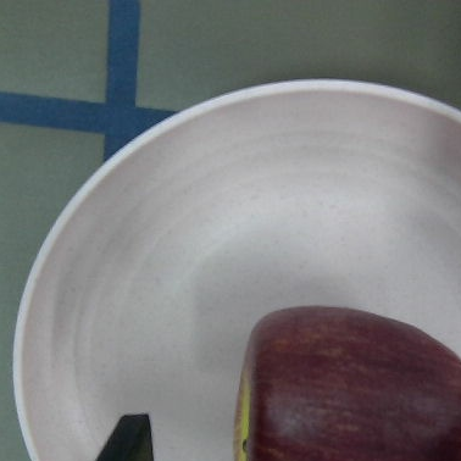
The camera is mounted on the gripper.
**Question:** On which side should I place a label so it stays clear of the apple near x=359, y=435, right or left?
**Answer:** Left

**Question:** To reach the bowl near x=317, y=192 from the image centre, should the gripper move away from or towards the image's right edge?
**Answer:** Towards

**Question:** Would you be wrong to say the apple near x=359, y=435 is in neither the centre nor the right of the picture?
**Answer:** Yes

